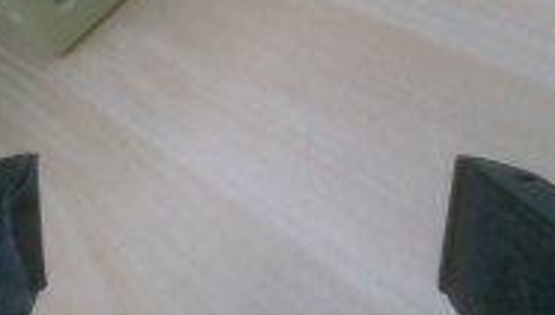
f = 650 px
- Is the camera more than 400 millimeters away from the point at (10, 147)? Return JSON.
- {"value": false}
- The point at (369, 78) is how far from the camera (millimeters)? Return JSON.
- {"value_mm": 211}
- Does the camera see the point at (138, 268) at a greater distance than the point at (1, 102)? Return JSON.
- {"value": false}
- Is the gap between the camera and the point at (387, 147) smaller than 400 millimeters? Return JSON.
- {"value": true}
- What's the as-the-crow-flies distance from the point at (387, 147) to the point at (155, 283) (millimeters)? Return JSON.
- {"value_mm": 78}
